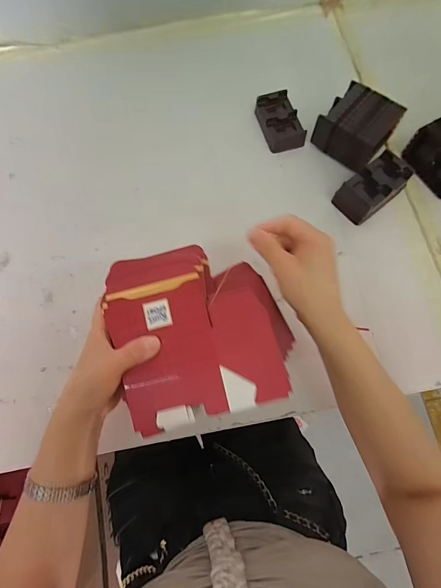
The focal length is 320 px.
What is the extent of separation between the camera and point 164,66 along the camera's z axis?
2.076 ft

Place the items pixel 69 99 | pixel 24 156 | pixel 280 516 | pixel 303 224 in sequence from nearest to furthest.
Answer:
pixel 303 224, pixel 280 516, pixel 24 156, pixel 69 99

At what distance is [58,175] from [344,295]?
1.529ft

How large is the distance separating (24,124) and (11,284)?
29.1 centimetres

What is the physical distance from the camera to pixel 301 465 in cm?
53.1

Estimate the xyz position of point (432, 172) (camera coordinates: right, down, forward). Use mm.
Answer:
(313, -180, 477)

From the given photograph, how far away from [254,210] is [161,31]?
43.7 centimetres

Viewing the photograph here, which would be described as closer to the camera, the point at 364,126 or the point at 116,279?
the point at 116,279

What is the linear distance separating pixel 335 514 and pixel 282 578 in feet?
0.940

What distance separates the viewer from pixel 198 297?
0.314 m

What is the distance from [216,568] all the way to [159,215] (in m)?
0.416

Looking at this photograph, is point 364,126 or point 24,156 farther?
point 24,156

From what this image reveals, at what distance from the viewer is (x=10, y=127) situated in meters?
0.534

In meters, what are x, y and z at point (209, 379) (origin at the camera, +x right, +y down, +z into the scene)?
(-0.011, 0.081, 0.303)

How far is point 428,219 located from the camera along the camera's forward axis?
1.539ft

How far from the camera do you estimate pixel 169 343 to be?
1.013ft

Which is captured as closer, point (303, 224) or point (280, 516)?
point (303, 224)

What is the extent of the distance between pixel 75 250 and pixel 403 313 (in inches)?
18.08

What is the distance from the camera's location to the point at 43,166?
509 millimetres

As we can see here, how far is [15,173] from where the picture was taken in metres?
0.502

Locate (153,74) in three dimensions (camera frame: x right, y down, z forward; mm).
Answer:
(-131, -428, 629)

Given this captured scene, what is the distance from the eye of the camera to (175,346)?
12.16 inches

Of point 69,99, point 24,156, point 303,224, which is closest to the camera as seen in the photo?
point 303,224
